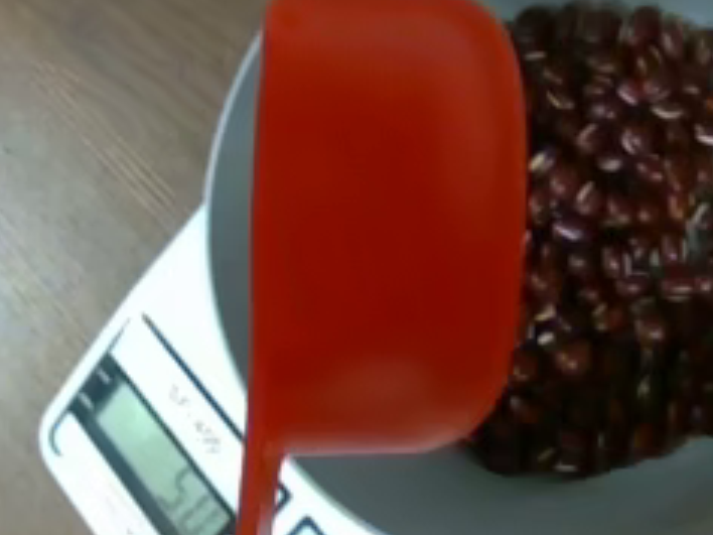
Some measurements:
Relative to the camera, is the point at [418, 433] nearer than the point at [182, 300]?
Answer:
yes
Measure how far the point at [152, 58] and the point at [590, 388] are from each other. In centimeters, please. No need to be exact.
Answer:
approx. 18 centimeters
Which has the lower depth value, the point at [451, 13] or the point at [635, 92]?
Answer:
the point at [451, 13]
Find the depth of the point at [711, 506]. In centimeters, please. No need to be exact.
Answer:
approx. 16 centimeters
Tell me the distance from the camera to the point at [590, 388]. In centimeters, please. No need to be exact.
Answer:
approx. 19 centimeters
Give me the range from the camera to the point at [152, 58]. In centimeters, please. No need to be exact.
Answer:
approx. 30 centimeters
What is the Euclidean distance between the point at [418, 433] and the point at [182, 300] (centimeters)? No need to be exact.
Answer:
approx. 17 centimeters
